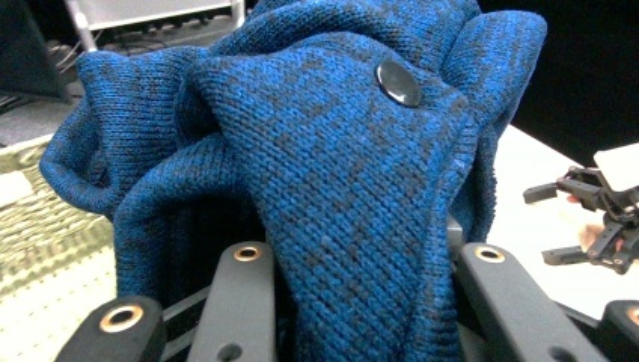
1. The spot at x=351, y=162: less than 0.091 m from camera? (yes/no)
Yes.
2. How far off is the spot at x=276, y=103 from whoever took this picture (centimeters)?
That's 7.0 cm.
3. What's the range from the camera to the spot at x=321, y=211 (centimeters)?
Looks like 6.5 cm.
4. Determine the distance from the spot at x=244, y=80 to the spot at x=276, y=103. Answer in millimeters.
Looks like 9 mm.
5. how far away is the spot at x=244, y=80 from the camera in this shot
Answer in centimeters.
7.1 cm.
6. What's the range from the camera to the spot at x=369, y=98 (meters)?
Its depth is about 0.074 m.
